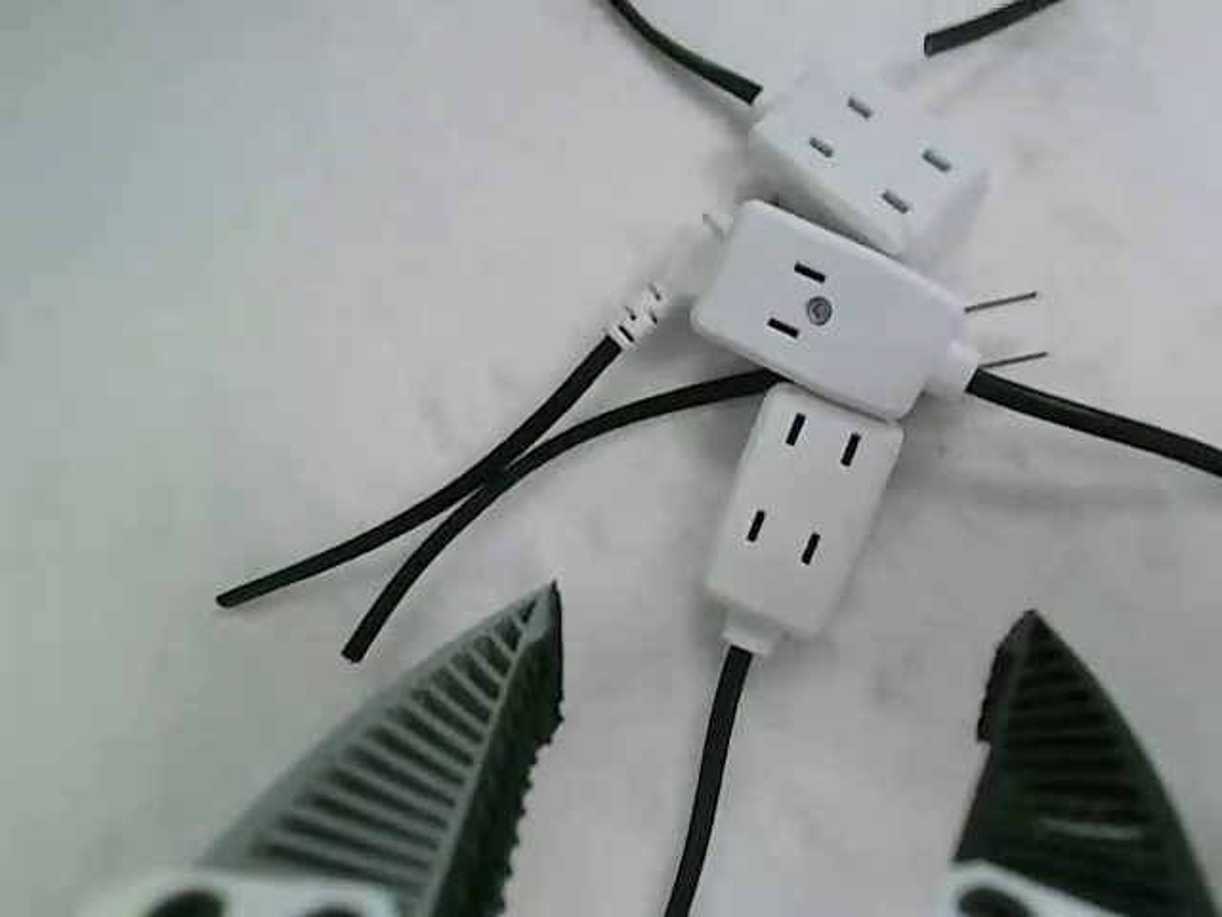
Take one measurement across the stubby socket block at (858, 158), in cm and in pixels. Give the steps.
Physical size ≈ 5.0 cm
Endpoints: (770, 108), (969, 221)
Size in the image = √((969 - 770)² + (221 - 108)²) = 229 px
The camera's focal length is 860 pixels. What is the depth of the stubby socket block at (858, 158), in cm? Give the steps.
Distance from the camera = focal length · physical size / size in the image = 860 · 5.0 / 229 = 18.8 cm
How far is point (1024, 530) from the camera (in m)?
0.184
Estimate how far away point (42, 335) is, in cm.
25.8
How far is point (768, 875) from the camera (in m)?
0.185
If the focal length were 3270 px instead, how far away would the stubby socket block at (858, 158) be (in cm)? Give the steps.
Distance from the camera = focal length · physical size / size in the image = 3270 · 5.0 / 229 = 71.4 cm
